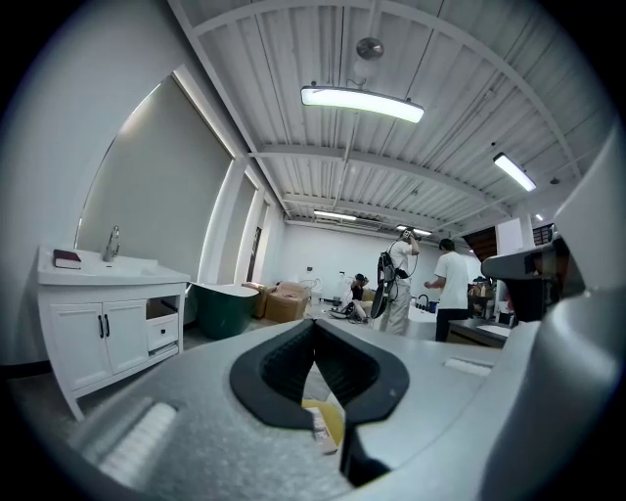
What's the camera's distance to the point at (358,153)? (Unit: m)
Roughly 1.93 m.
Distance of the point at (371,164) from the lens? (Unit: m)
Close to 1.93 m.
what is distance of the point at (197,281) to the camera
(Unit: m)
About 1.72 m from the camera.
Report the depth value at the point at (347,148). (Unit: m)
That's 1.70 m.
